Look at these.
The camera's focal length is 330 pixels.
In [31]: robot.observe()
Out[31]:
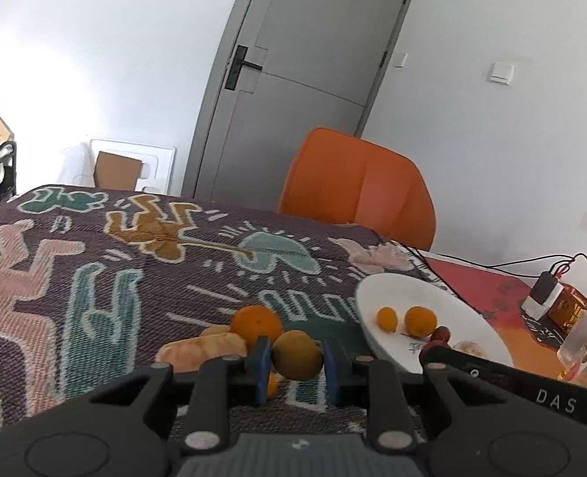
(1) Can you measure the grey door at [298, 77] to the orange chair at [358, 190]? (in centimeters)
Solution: 98.9 centimetres.
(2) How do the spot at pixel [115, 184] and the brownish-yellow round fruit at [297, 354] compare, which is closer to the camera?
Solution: The brownish-yellow round fruit at [297, 354].
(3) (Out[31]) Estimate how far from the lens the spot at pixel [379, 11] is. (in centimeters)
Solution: 147.2 centimetres.
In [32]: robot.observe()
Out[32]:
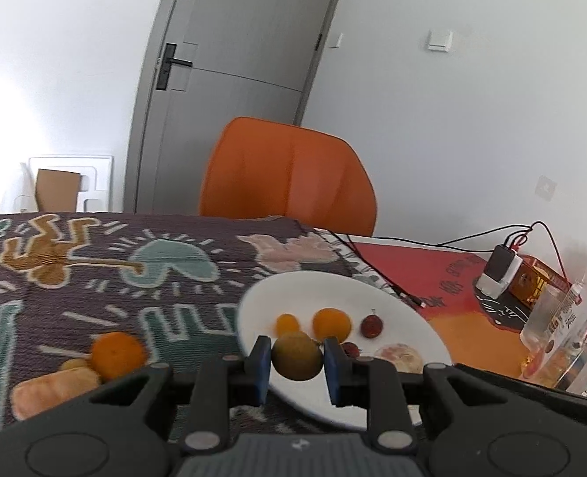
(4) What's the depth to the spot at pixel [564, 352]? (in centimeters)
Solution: 25.3 centimetres.
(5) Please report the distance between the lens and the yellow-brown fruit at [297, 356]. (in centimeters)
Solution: 12.7 centimetres.
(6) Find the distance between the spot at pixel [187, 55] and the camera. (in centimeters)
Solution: 135.0 centimetres.
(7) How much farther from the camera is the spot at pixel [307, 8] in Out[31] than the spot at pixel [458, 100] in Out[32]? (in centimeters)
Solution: 49.4 centimetres.
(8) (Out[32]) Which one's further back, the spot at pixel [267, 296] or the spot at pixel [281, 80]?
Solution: The spot at pixel [281, 80].
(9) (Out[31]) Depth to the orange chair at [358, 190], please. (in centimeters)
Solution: 88.5 centimetres.
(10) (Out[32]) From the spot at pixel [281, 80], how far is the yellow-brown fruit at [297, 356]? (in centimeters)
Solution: 173.2 centimetres.
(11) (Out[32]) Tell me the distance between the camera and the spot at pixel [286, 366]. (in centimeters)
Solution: 12.7 centimetres.
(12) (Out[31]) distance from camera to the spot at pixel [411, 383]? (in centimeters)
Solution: 8.8 centimetres.
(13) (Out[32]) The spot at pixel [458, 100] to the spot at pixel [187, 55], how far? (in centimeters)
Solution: 120.7 centimetres.
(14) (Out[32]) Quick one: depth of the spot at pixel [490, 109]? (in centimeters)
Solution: 79.0 centimetres.
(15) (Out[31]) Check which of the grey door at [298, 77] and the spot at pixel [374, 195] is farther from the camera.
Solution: The grey door at [298, 77].
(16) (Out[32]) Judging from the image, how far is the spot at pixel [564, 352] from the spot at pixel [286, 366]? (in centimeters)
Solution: 33.5 centimetres.
